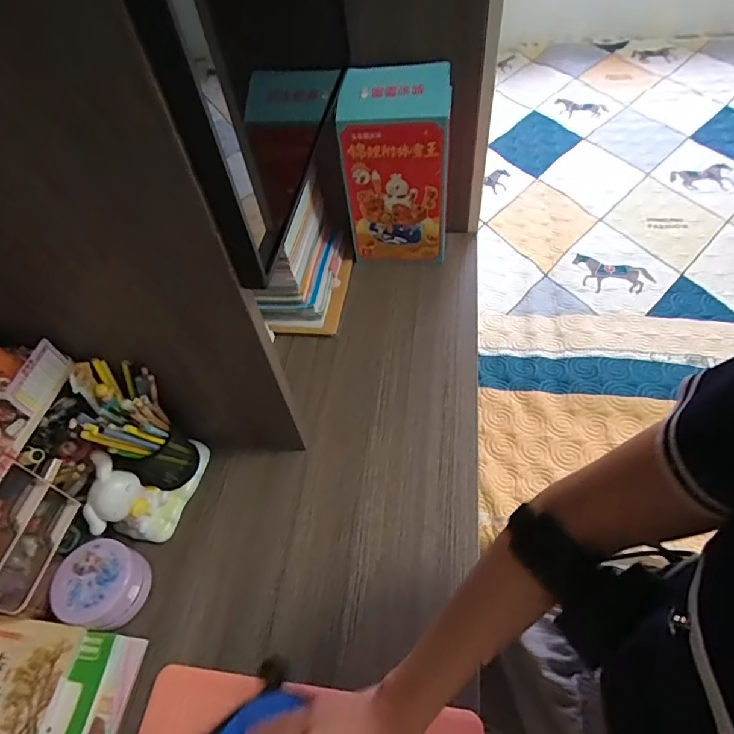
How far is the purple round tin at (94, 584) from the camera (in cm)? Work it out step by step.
Edge pixels: (49, 586), (151, 586)
Physical size ≈ 11.0 cm
Size in pixels = 151 - 49 = 102 px
Focal length ≈ 480 px
Distance = focal length * physical size / size in pixels = 480 * 11.0 / 102 = 51.8 cm
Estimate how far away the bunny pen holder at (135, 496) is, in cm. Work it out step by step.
Edge pixels: (90, 460), (209, 460)
Physical size ≈ 14.0 cm
Size in pixels = 209 - 90 = 119 px
Distance = focal length * physical size / size in pixels = 480 * 14.0 / 119 = 56.5 cm
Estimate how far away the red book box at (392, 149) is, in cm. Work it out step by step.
Edge pixels: (392, 66), (392, 260)
Physical size ≈ 29.7 cm
Size in pixels = 260 - 66 = 194 px
Distance = focal length * physical size / size in pixels = 480 * 29.7 / 194 = 73.5 cm
